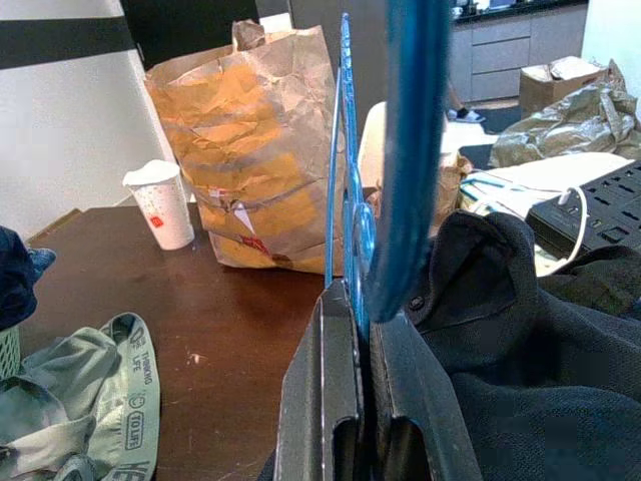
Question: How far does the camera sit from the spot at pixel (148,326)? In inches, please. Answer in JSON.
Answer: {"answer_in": 19.7}

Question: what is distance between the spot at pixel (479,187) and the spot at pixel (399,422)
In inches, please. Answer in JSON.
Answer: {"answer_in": 22.5}

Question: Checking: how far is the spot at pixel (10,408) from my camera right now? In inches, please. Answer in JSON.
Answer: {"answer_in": 14.3}

